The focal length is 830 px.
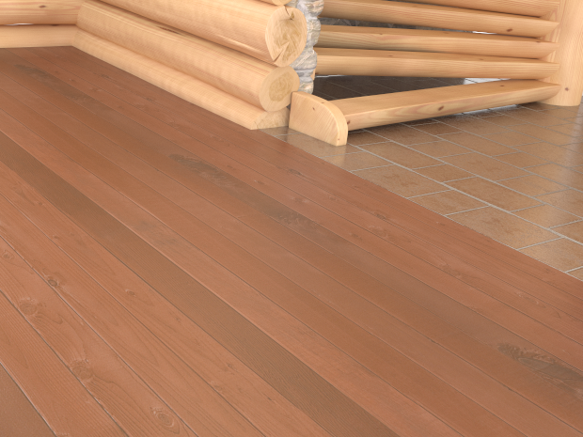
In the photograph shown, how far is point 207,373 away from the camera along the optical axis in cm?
300

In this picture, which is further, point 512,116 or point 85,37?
point 85,37

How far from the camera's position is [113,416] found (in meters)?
2.70

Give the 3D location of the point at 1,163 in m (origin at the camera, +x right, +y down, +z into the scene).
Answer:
(-1.70, -0.32, 4.84)

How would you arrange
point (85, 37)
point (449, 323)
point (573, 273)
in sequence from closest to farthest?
point (449, 323) → point (573, 273) → point (85, 37)

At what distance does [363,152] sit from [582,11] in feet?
10.4

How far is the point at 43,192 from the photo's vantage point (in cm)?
448

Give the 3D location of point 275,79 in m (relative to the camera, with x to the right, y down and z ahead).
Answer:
(-0.12, -1.00, 6.00)

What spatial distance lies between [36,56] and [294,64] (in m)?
2.79

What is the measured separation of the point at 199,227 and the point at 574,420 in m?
2.06

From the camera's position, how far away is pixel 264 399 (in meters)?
2.88

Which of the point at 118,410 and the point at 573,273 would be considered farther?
the point at 573,273

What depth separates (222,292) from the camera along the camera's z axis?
11.8 ft

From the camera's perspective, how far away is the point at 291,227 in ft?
14.4

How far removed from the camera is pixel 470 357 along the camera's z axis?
3.32m

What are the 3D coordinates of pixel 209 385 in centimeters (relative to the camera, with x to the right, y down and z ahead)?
(-29, 59, 292)

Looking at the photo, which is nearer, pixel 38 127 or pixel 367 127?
pixel 38 127

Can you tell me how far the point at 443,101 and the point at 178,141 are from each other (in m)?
2.29

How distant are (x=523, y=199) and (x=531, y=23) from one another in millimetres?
3081

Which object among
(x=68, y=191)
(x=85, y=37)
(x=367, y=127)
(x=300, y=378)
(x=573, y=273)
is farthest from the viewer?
(x=85, y=37)

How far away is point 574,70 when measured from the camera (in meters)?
7.87

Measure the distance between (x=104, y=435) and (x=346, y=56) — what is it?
452 centimetres

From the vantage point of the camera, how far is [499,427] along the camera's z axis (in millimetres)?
2888
